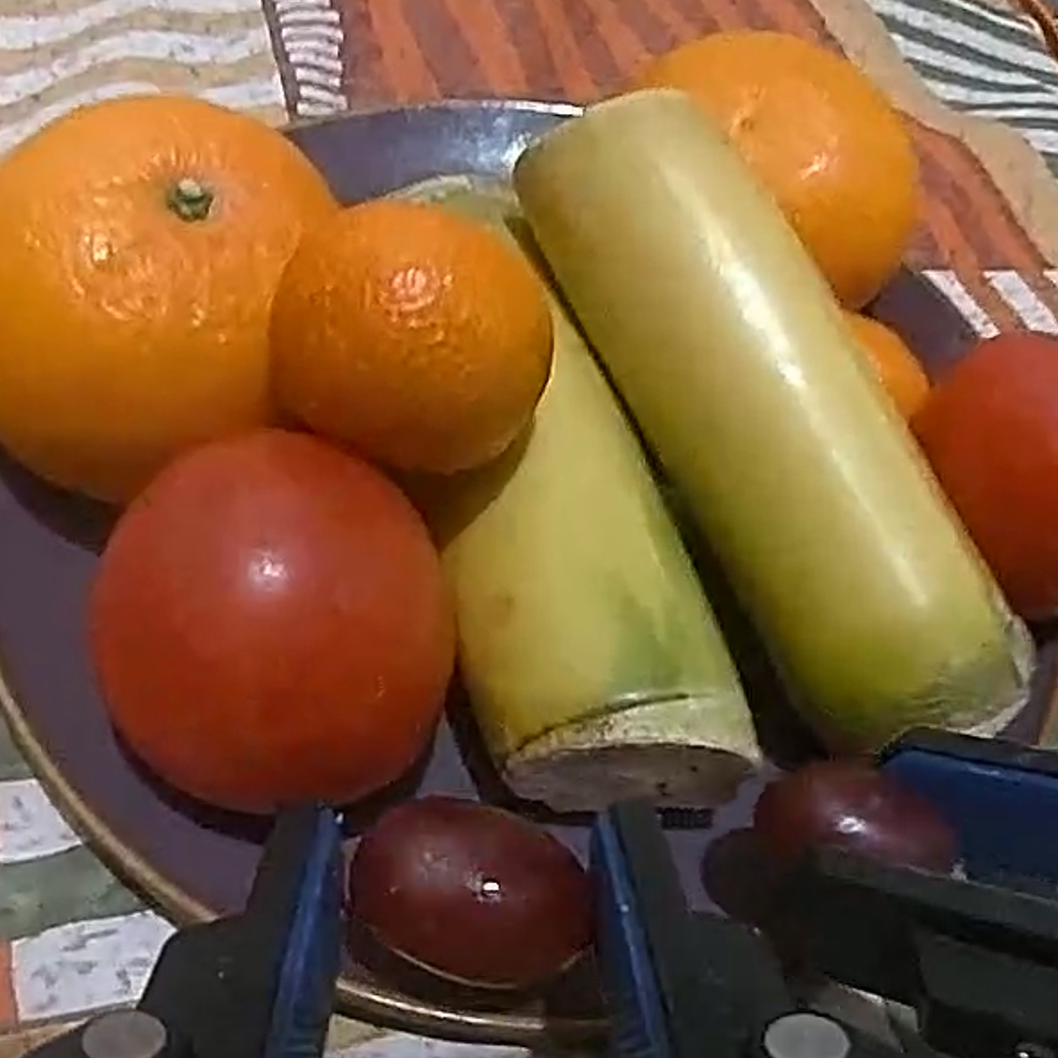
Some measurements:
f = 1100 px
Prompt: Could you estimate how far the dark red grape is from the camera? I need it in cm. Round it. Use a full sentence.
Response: From the look of it, the dark red grape is 12 centimetres from the camera.

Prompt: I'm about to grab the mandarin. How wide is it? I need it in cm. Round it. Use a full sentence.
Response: To fit around the mandarin, the fingers should spread 4 centimetres.

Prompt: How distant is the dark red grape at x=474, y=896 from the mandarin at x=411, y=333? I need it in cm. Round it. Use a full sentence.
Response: Going straight from the mandarin to the dark red grape covers 7 centimetres.

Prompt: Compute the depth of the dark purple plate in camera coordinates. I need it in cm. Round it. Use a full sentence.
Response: The estimated depth of the dark purple plate from the camera is 16 centimetres.

